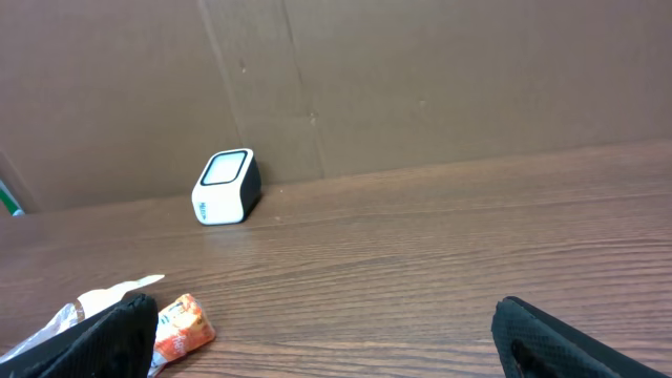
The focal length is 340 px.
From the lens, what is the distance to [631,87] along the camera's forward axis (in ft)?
1.67

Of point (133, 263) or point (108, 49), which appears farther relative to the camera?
point (108, 49)

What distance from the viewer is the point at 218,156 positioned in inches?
24.47

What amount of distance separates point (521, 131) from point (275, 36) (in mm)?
440

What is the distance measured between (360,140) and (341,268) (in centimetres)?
28.8

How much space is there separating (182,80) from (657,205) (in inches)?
28.84

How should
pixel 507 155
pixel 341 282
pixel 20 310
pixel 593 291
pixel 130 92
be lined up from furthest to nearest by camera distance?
pixel 130 92
pixel 507 155
pixel 20 310
pixel 341 282
pixel 593 291

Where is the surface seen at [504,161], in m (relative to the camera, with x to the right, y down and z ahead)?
(0.287, -0.044, 0.569)

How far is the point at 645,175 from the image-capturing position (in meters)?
0.45

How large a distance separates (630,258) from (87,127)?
36.34 inches

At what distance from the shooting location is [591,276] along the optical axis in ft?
1.04

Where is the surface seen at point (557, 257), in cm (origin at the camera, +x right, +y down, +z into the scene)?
(23.1, 7.2, 34.8)

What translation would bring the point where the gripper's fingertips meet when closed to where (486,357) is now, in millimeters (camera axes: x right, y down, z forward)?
(122, 100, 174)

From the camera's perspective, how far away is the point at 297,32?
0.56 m

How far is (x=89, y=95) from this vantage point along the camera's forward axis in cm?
68.0

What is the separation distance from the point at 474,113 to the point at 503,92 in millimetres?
53

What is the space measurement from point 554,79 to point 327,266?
45.2cm

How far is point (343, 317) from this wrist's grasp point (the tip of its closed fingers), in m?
0.26

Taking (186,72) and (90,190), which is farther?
(90,190)

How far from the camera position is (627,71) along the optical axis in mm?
502

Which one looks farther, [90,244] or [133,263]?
[90,244]

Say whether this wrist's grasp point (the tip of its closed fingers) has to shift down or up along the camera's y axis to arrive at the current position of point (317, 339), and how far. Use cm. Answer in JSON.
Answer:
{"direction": "down", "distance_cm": 10.7}

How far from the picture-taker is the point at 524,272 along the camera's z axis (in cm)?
34.0

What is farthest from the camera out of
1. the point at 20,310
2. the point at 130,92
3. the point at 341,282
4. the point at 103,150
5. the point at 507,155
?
the point at 103,150

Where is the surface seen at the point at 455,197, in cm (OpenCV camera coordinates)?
(17.8, 1.5, 49.6)

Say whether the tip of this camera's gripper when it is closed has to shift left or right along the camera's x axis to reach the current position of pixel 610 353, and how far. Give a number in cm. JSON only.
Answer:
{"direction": "right", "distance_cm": 5.3}

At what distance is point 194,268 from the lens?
469mm
